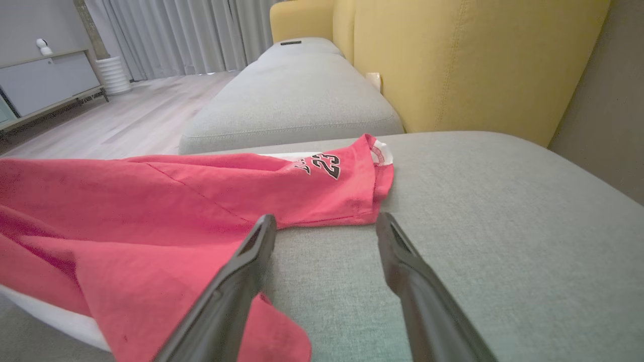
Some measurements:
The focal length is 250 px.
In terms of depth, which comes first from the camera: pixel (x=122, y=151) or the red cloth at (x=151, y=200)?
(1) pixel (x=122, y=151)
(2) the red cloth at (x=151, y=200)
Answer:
2
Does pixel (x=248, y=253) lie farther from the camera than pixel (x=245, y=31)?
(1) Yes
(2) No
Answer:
2
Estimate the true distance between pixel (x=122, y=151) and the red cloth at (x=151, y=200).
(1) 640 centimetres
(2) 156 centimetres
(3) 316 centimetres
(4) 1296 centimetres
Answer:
2
